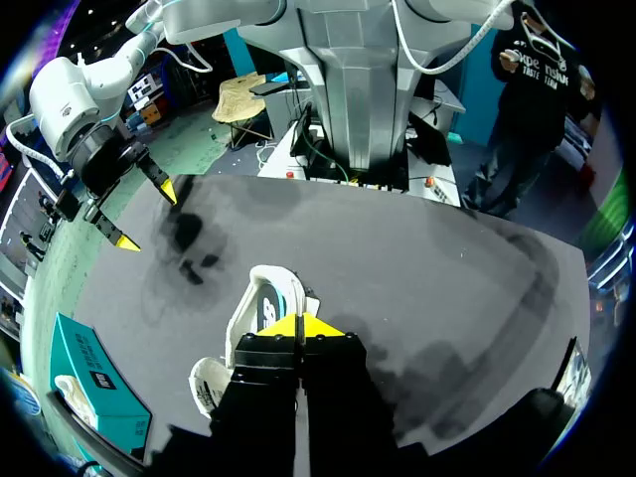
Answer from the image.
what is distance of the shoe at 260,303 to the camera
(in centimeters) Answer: 26.0 centimeters.
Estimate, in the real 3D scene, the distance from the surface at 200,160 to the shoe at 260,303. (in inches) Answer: 91.8 inches.
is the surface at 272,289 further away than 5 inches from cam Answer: Yes.
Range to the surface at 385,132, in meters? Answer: 0.628 meters.
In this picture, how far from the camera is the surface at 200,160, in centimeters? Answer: 203.2 centimeters.
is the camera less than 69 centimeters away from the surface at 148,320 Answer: Yes.
